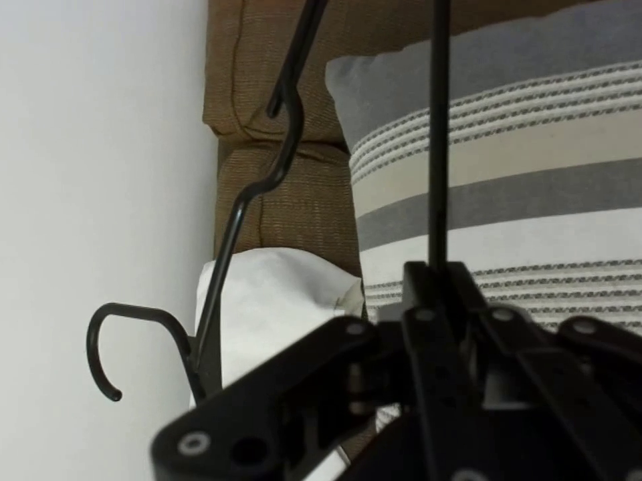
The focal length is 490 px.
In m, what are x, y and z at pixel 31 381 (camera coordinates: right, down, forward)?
(-0.276, 0.135, 0.481)

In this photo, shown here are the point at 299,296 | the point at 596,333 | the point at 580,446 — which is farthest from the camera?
the point at 299,296

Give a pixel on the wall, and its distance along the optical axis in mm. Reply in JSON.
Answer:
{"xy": [45, 147], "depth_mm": 472}

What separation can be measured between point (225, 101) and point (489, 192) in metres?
0.333

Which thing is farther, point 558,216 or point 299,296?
point 299,296

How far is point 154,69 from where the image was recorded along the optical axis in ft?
1.741

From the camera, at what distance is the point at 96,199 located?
1.648 feet

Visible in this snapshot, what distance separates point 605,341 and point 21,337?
19.82 inches

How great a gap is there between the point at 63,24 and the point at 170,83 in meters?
0.110

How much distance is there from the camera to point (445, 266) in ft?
0.526

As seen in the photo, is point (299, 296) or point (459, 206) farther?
point (299, 296)

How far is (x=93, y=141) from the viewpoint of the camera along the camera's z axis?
497mm

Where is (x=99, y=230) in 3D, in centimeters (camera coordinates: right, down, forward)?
(-22.3, -1.0, 50.7)

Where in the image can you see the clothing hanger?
[439,168]

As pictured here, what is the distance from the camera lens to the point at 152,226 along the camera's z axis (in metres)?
0.541

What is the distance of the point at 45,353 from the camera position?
0.487 metres

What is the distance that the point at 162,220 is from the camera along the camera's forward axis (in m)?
0.548

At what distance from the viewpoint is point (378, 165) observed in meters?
0.274
